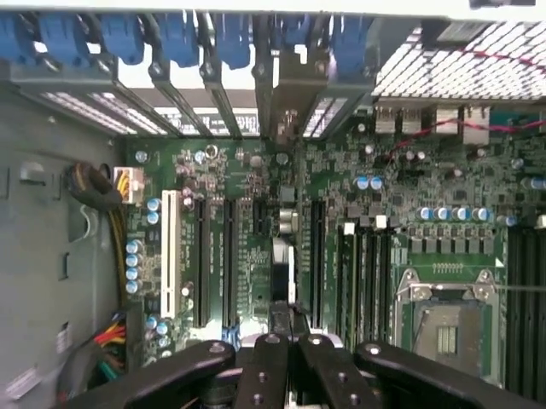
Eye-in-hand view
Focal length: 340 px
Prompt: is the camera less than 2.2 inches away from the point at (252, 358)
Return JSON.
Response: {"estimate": false}

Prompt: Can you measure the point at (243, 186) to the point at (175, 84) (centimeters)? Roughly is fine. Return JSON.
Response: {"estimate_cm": 11}

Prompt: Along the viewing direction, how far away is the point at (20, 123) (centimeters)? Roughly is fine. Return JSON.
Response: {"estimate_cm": 15}

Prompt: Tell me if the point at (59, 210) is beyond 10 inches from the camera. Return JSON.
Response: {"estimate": false}

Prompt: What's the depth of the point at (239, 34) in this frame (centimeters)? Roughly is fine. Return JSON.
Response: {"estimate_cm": 12}

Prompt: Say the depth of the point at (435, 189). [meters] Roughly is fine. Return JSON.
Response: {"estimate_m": 0.24}

